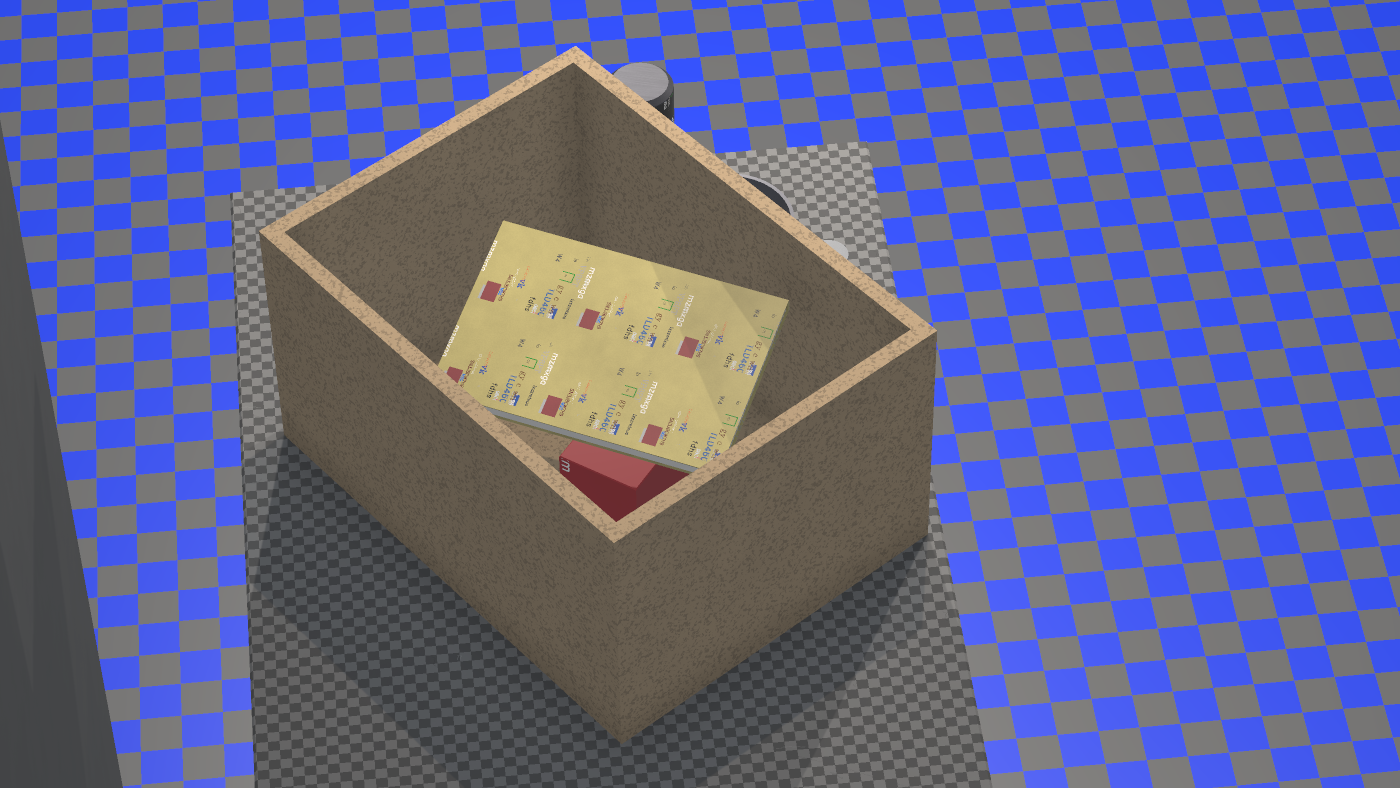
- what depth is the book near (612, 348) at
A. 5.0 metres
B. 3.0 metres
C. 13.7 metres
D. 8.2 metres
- B
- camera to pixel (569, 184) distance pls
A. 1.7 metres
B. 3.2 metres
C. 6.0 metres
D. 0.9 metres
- B
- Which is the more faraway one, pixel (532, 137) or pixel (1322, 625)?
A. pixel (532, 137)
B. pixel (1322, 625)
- B
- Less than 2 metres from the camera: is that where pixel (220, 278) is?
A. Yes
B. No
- B
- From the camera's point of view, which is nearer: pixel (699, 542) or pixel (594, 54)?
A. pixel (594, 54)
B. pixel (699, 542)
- B
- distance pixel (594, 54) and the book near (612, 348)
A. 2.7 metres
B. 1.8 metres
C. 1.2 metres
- B
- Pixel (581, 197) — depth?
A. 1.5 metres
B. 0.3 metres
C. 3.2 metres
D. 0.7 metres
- C
